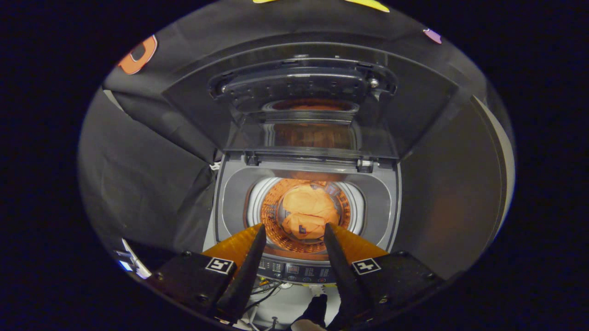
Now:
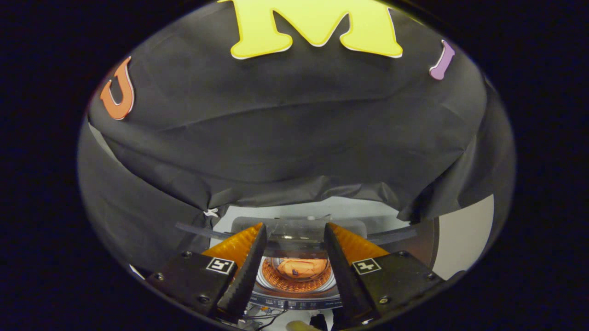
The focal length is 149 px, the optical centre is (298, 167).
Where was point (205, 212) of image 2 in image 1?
[211, 166]
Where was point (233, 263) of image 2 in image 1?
on the gripper
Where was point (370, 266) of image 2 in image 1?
on the gripper
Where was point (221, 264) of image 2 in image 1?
on the gripper
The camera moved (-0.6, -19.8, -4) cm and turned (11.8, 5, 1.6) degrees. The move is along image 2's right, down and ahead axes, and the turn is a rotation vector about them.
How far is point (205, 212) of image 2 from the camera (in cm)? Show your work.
Same point in image 1: (211, 166)
Lens distortion: too large to triangulate
Depth ≈ 94.7 cm
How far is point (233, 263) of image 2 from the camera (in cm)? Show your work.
Same point in image 1: it moves with the camera, so can't triangulate
Depth ≈ 6.9 cm
